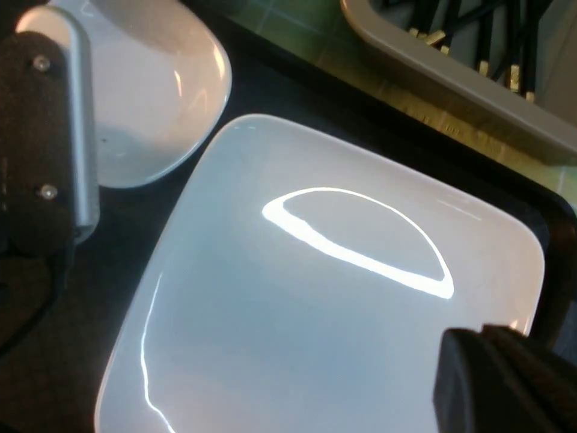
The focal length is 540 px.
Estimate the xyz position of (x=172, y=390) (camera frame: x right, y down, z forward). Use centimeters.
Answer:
(-7.2, 10.8, 33.8)

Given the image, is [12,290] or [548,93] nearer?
[12,290]

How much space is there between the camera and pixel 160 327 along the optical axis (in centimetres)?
34.2

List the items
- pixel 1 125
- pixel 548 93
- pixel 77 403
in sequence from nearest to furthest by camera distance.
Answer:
pixel 1 125 → pixel 77 403 → pixel 548 93

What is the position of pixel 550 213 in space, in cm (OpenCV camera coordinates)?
(18.0, -0.2, 37.8)

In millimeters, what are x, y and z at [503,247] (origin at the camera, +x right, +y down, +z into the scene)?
(144, 21, 368)

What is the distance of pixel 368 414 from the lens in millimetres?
349

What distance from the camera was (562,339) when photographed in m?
0.351

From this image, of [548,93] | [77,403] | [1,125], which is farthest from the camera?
[548,93]

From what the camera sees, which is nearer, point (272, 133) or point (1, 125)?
point (1, 125)

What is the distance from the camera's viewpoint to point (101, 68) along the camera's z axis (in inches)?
14.29

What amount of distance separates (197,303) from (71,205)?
16.8 centimetres

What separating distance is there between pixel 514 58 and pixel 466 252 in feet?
0.491

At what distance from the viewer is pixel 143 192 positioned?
35.7 cm

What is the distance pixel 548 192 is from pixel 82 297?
31.7cm

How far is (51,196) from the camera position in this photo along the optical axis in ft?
0.626

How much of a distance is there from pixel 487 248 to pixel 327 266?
108mm

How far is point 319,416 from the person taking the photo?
0.346 metres

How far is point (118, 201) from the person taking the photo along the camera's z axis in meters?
0.354

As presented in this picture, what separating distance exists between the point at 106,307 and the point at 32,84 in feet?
0.618

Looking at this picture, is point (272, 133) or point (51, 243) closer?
point (51, 243)

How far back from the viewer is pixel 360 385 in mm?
351

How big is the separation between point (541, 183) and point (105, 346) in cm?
31.6
